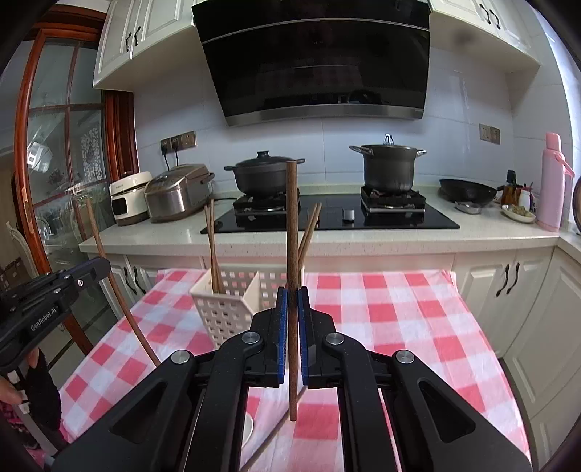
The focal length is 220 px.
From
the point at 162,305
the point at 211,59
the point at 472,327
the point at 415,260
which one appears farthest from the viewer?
the point at 211,59

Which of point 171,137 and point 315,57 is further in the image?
point 171,137

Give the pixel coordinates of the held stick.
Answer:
(309, 232)

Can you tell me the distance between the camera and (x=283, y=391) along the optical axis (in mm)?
273

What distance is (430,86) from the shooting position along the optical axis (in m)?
0.766

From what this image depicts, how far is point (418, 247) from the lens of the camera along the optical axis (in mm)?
495

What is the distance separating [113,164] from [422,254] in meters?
1.642

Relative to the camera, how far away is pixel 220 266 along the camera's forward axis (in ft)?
1.141

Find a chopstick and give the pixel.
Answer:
[291, 232]

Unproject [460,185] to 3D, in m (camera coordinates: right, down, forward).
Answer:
(0.746, -0.240, 0.765)

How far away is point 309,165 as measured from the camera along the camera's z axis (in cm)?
104.4

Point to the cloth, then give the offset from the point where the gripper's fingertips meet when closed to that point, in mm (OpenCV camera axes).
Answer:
(399,312), offset (218, 110, 274)

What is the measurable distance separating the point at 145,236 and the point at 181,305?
0.408 m

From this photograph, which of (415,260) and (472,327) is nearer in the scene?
(472,327)

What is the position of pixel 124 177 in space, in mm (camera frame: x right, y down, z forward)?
(-855, -317, 874)

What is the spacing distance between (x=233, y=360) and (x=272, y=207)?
2.375ft

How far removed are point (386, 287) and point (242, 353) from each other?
0.488m

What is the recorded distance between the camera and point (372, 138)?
94.4 centimetres

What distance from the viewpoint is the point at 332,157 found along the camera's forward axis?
1.013 m

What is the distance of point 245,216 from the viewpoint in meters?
0.775
